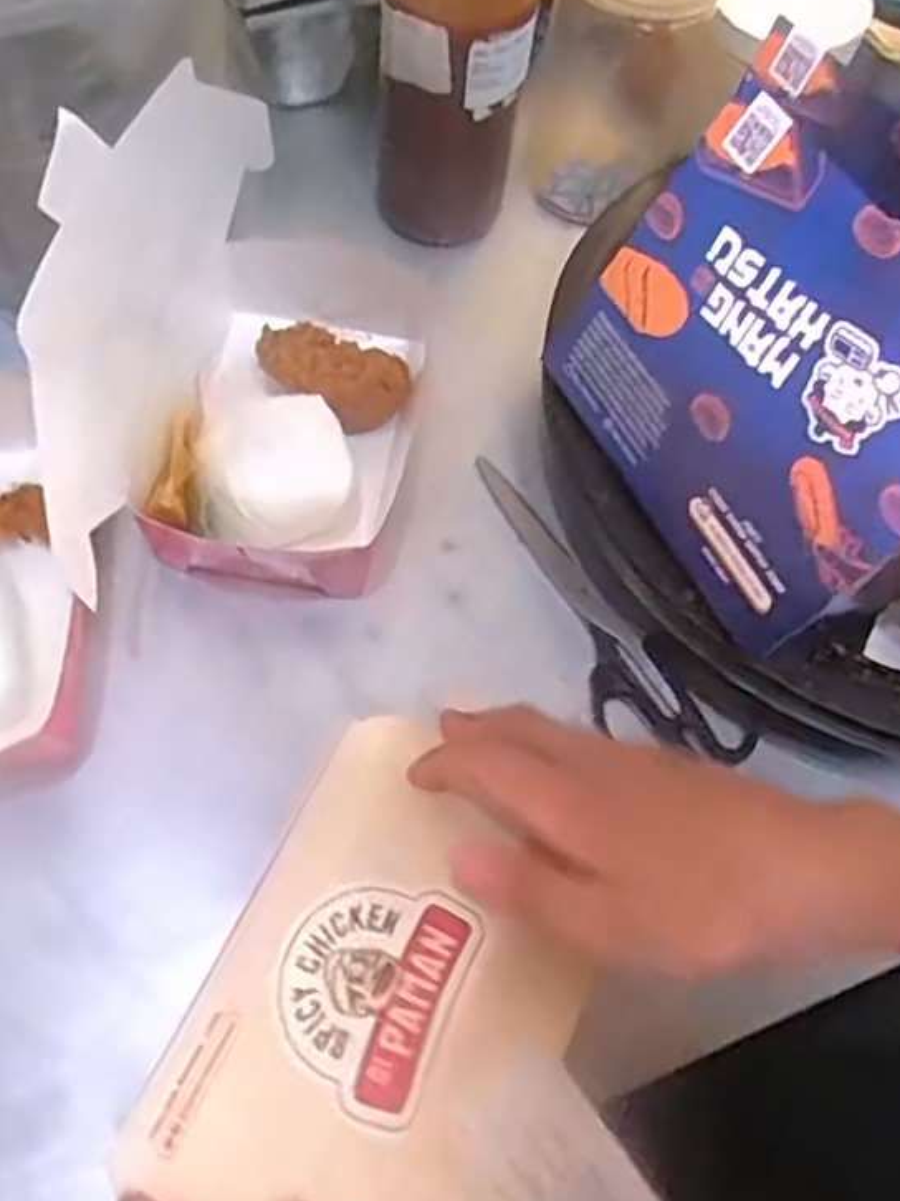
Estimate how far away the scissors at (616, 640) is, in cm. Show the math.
Edges: (476, 467), (752, 754)
Physical size parallel to the image plane ≈ 20.3 cm
Apparent size = √((752 - 476)² + (754 - 467)²) = 398 px
Focal length ≈ 1010 px
Depth = focal length × physical size / apparent size = 1010 × 20.3 / 398 = 51.5 cm
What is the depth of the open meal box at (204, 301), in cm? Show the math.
Edges: (187, 61), (187, 569)
Physical size parallel to the image plane ≈ 24.7 cm
Apparent size = 569 - 61 = 508 px
Depth = focal length × physical size / apparent size = 1010 × 24.7 / 508 = 49.1 cm
